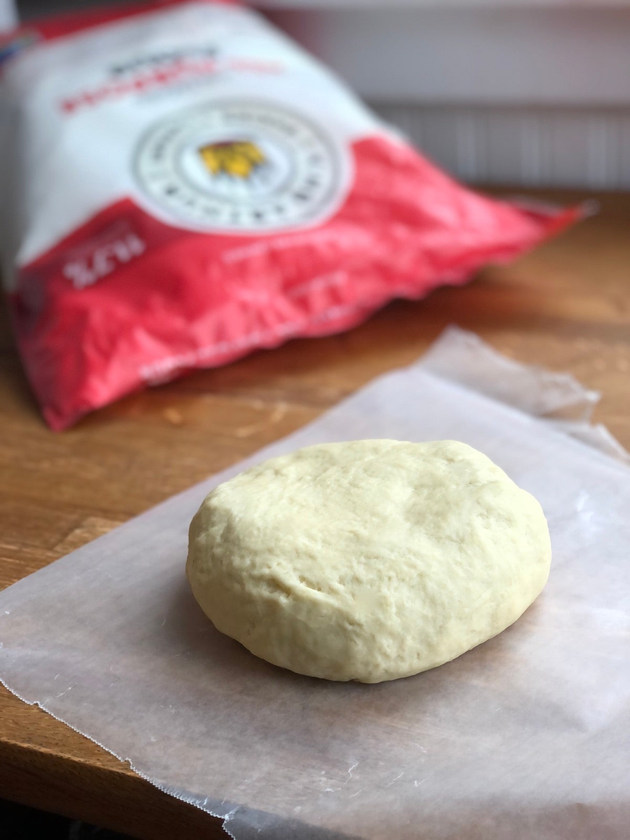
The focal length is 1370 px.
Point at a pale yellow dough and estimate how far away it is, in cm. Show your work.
Location: (368, 556)
Edge pixels: (187, 569), (549, 546)
Size in pixels = √((549 − 187)² + (569 − 546)²) = 363 px
True size ≈ 12.3 cm
Distance = focal length × true size / size in pixels = 1370 × 12.3 / 363 = 46.4 cm
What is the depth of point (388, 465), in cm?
49.3
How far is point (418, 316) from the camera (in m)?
0.657
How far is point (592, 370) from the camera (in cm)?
59.9
